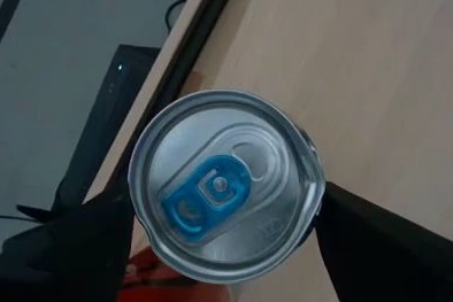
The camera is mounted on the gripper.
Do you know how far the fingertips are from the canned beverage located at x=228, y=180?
13 mm
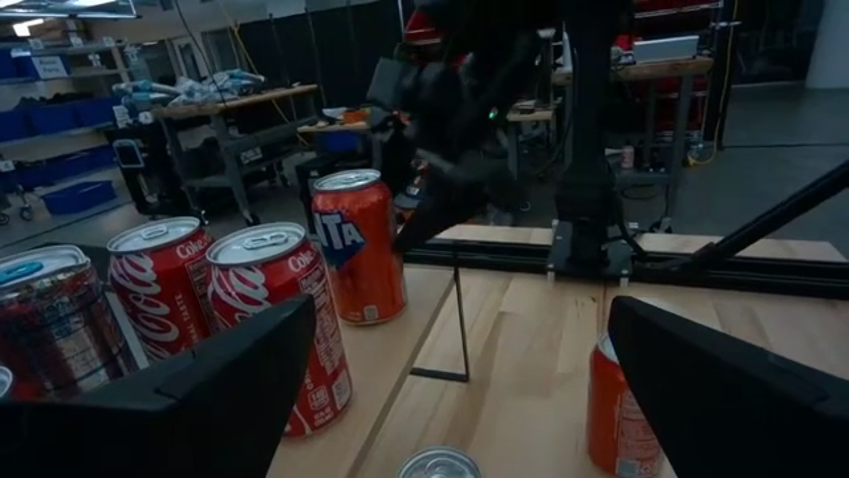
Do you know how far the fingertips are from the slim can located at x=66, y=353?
227 mm
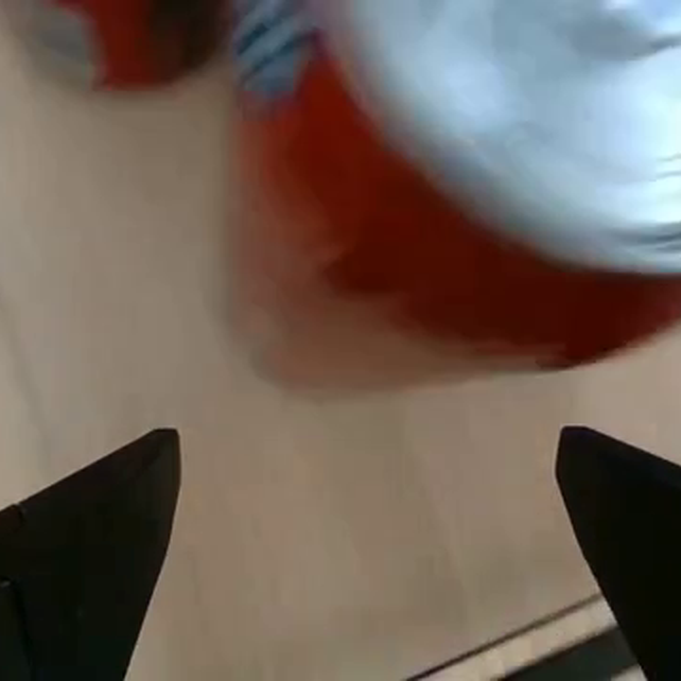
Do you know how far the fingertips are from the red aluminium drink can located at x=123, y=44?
105 mm
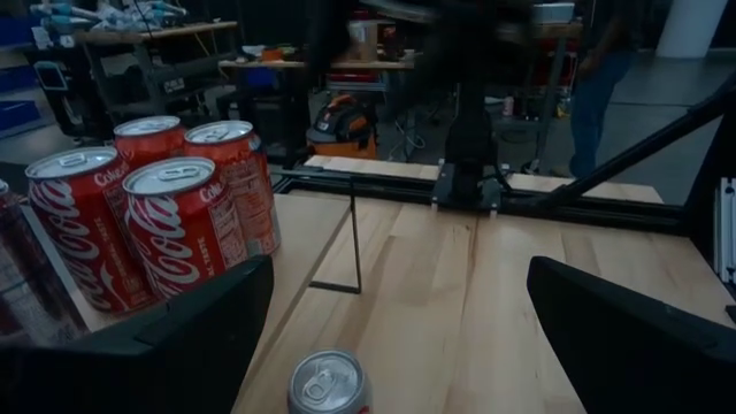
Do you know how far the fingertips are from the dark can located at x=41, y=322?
261 mm
